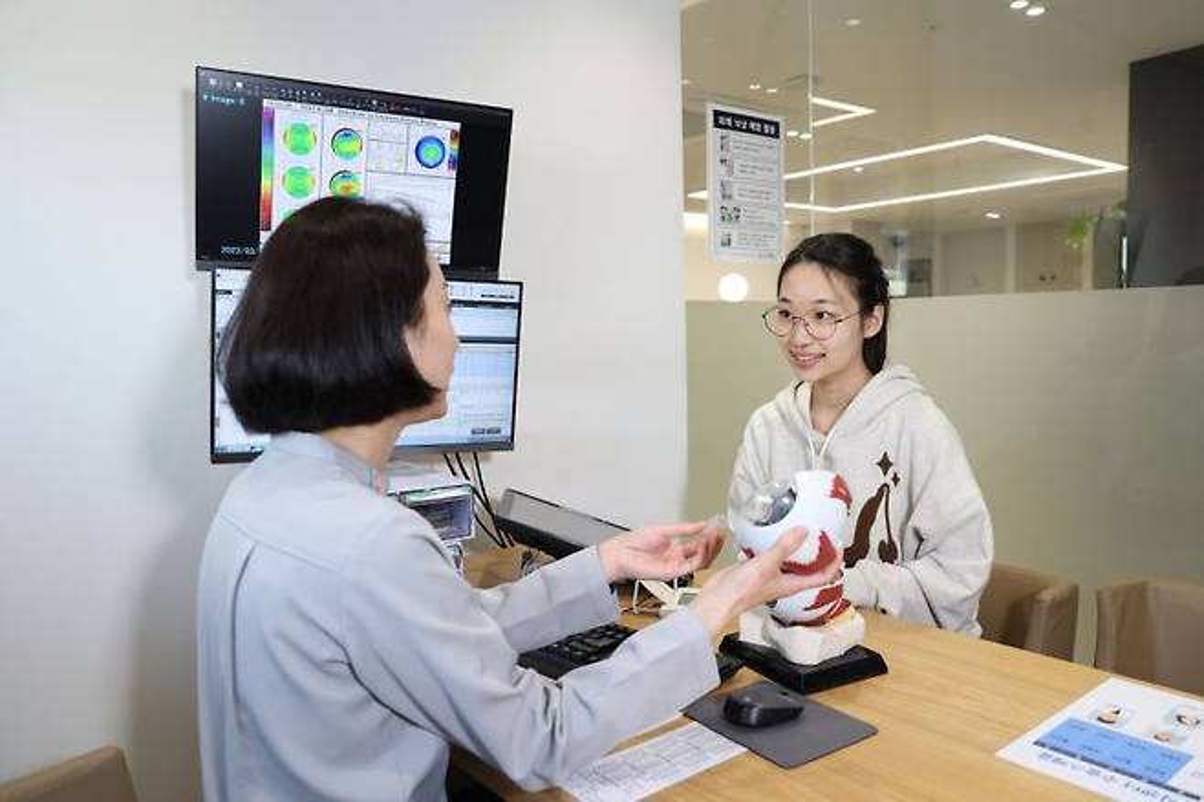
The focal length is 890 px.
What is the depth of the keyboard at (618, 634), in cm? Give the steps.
Edges: (518, 659), (742, 665)
Actual size ≈ 33.5 cm
Apparent size = √((742 - 518)² + (665 - 659)²) = 224 px
Depth = focal length · actual size / apparent size = 890 · 33.5 / 224 = 133.1 cm
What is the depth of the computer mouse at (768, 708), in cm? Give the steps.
Edges: (722, 712), (802, 701)
Actual size ≈ 10.2 cm
Apparent size = √((802 - 722)² + (712 - 701)²) = 81 px
Depth = focal length · actual size / apparent size = 890 · 10.2 / 81 = 112.1 cm
